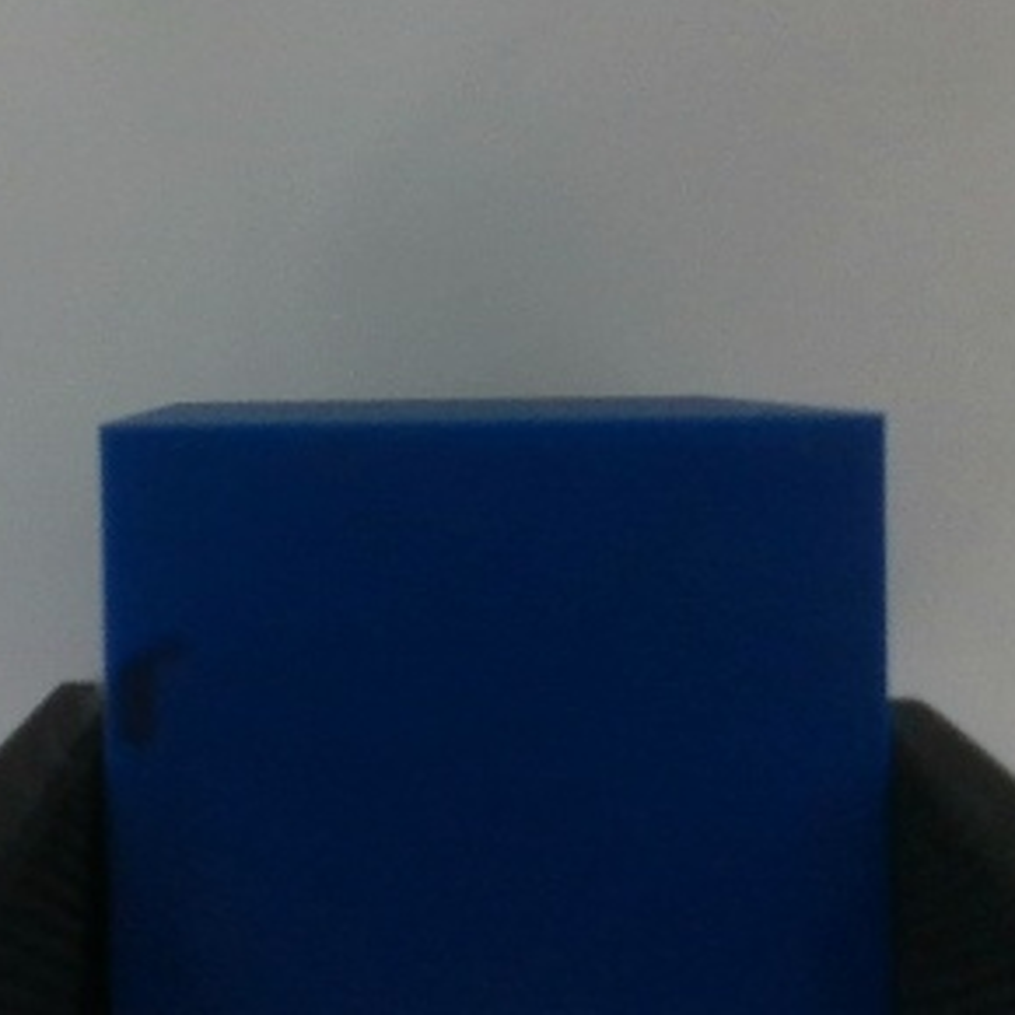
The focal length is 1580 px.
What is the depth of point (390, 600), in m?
0.10
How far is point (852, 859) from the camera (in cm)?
10.3
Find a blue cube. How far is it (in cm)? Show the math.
Position in the image: (495, 635)
Opposite edges: (110, 707), (887, 707)
Apparent span = 887 - 110 = 777 px
Actual span ~ 5.0 cm
Distance = focal length * actual span / apparent span = 1580 * 5.0 / 777 = 10.2 cm
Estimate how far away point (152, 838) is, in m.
0.10
